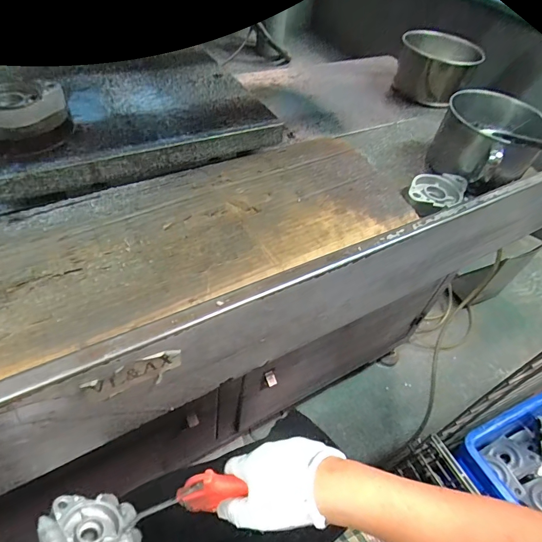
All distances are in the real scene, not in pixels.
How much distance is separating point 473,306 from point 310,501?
1.343m

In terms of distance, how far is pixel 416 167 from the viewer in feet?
1.833

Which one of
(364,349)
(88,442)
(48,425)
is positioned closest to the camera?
(48,425)

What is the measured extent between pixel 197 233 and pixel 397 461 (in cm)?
73.3

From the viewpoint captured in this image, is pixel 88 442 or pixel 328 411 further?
pixel 328 411

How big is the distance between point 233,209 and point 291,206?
67mm

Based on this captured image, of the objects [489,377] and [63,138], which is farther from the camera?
[489,377]

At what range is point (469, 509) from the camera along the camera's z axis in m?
0.314

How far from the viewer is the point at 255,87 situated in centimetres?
70.3

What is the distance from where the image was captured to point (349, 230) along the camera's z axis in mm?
432

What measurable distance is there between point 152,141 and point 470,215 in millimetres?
383

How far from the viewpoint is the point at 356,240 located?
423 mm

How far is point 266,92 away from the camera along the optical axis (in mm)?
695

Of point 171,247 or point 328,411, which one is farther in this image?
point 328,411

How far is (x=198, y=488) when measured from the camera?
1.269ft

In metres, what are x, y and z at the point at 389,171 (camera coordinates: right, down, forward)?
(0.165, -0.139, 0.541)

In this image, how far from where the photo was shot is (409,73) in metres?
0.704

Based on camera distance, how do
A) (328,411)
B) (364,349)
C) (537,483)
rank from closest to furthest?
(537,483)
(364,349)
(328,411)

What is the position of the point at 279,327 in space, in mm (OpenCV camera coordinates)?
(8, 59, 402)

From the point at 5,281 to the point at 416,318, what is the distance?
0.965 metres

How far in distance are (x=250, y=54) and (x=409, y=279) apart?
0.903 metres

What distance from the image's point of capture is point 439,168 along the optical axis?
551mm

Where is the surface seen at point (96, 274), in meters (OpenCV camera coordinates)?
(-0.159, 0.003, 0.356)
